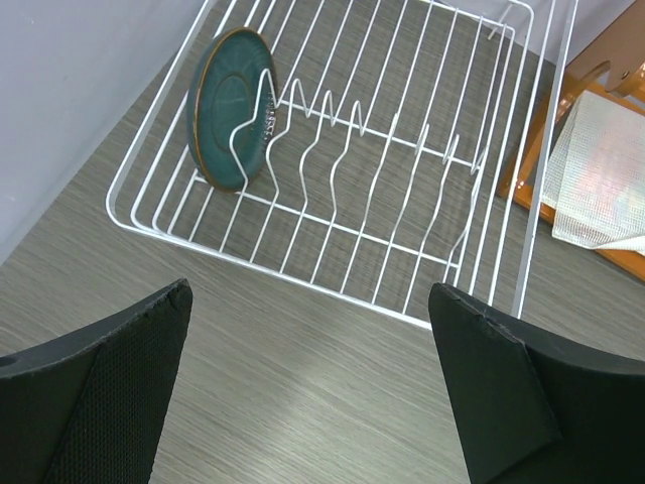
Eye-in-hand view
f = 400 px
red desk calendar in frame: False.
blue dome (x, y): No blue dome in view.
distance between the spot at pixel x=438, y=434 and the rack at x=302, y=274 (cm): 19.6
